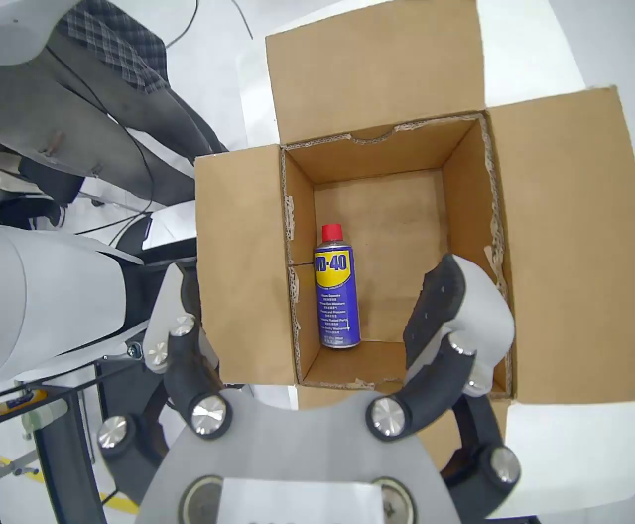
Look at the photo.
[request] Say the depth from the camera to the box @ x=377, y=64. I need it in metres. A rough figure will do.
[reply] 0.25 m from the camera.
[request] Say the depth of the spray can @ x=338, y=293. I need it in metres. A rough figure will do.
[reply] 0.36 m from the camera.
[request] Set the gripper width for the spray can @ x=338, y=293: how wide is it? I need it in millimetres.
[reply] Close to 62 mm.
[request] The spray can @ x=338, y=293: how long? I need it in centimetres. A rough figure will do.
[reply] It's about 19 cm long.
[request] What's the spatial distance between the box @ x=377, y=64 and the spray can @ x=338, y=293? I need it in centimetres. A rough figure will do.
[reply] approx 30 cm
